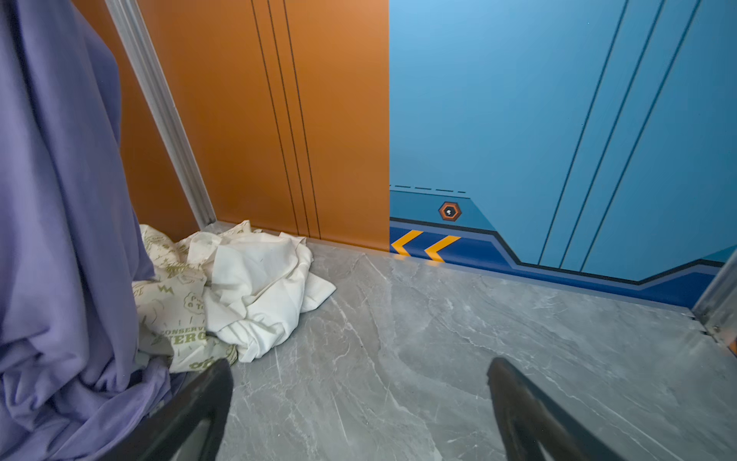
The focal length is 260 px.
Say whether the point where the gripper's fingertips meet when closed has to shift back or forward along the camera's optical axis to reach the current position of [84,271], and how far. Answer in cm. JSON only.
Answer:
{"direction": "forward", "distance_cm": 14.0}

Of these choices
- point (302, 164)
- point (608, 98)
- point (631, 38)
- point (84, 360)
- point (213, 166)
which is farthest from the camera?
point (213, 166)

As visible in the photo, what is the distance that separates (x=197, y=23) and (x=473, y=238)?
0.758m

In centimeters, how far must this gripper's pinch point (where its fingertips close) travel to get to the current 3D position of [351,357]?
35.6

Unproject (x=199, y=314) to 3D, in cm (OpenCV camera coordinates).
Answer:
(-23.0, 12.2, 37.1)

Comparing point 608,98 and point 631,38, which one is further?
point 608,98

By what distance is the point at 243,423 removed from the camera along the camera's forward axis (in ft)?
1.142

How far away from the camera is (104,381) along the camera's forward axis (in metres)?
0.293

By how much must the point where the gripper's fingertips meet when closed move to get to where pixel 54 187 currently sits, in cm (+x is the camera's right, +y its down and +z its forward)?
(-23.5, -7.6, 10.5)

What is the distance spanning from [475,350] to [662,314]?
339mm

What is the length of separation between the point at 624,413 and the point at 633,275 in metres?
0.276

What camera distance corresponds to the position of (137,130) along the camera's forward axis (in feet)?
2.162

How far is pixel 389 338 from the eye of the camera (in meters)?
0.439

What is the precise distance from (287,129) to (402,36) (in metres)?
0.315

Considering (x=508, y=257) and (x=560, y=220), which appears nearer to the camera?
(x=560, y=220)

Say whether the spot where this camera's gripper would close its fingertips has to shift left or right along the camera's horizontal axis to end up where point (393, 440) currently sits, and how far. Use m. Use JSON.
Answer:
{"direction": "right", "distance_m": 0.043}

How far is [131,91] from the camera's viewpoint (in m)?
0.637

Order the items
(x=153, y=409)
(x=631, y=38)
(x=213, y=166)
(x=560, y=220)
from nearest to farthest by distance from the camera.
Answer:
1. (x=153, y=409)
2. (x=631, y=38)
3. (x=560, y=220)
4. (x=213, y=166)

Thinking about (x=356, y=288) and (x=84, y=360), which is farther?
(x=356, y=288)

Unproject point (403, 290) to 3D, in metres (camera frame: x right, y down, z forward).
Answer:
(0.088, 0.129, 0.529)

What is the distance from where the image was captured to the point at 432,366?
1.294 feet

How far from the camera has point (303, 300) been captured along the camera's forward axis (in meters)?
0.503

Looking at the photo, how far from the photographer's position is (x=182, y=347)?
34.5 centimetres

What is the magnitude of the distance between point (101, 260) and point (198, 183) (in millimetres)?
645

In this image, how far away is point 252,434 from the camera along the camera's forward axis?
13.24 inches

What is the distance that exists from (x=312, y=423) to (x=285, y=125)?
551 millimetres

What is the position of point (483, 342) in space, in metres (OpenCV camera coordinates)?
(0.203, 0.183, 0.423)
